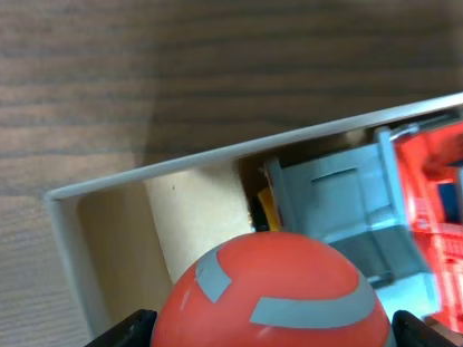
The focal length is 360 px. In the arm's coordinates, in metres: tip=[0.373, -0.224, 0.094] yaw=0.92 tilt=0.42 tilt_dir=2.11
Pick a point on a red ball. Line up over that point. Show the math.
Red ball: at (271, 329)
Going straight down, the gripper lands at: (266, 329)
Error right in the image ~ -0.002 m
Error up in the image ~ 0.008 m
Image right, in the arm's axes = (cos(yaw), sin(yaw)) = (cos(0.92), sin(0.92)) = (0.606, 0.796)
Image up, in the arm's axes = (-sin(yaw), cos(yaw)) = (-0.796, 0.606)
Move = error right * image right + error up * image up = -0.002 * (0.606, 0.796) + 0.008 * (-0.796, 0.606) = (-0.008, 0.003) m
Goal = tip + move = (0.373, -0.224) + (-0.008, 0.003) = (0.365, -0.221) m
Length of the move = sqrt((-0.008)**2 + 0.003**2) = 0.009 m
Lined up before the move (within 0.02 m)? 0.009 < 0.02, so yes
